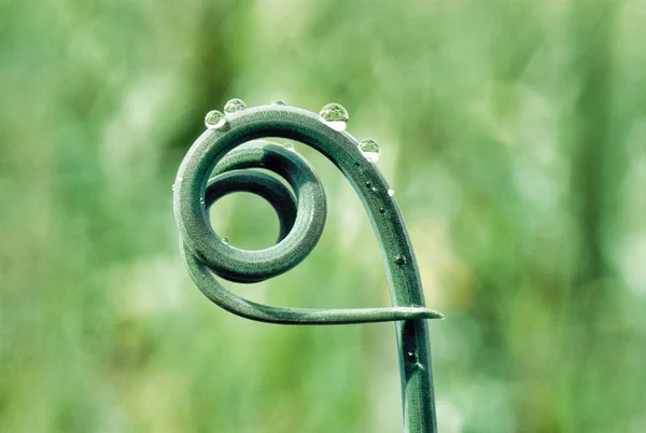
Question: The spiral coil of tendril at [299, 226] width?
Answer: 1.9 cm

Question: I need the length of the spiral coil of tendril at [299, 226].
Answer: 3.3 cm

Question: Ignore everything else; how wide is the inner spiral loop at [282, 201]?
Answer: 1.1 cm

